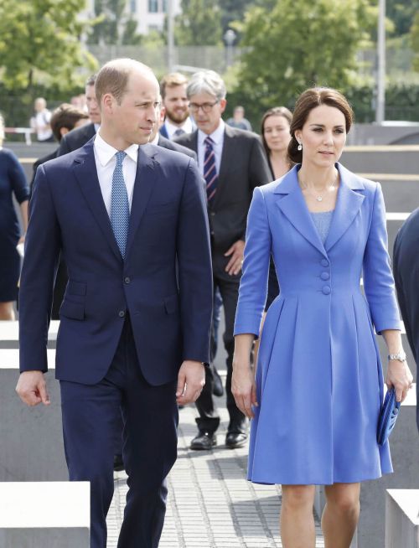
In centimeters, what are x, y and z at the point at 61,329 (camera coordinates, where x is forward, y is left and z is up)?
(724, 57, -21)

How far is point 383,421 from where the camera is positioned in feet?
23.3

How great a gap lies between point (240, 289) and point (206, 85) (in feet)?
15.6

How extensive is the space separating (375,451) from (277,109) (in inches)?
239

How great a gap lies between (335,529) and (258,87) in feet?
233

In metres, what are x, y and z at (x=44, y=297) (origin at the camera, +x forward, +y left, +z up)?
(7.14, 0.62, -0.09)

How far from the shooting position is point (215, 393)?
13.4 metres

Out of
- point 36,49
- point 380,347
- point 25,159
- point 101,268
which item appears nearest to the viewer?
point 101,268

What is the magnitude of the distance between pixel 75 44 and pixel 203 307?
6505 cm

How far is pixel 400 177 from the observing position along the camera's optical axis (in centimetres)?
2045

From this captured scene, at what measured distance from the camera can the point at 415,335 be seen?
5840mm

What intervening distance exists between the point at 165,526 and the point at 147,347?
253 centimetres

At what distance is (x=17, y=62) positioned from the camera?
7036cm

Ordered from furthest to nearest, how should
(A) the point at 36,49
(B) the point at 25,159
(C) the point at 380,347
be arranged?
(A) the point at 36,49 > (B) the point at 25,159 > (C) the point at 380,347

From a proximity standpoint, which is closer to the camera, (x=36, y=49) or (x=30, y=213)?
(x=30, y=213)

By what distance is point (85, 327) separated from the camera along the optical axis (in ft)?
23.4

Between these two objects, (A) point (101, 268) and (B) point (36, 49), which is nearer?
(A) point (101, 268)

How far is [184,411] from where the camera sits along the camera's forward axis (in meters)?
13.9

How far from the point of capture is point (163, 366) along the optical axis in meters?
7.16

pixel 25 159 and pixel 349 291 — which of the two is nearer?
pixel 349 291

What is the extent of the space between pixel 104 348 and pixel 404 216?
25.2 ft

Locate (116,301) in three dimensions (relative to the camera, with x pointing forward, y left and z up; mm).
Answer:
(7104, 350, -102)

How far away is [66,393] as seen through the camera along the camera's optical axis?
7.14m
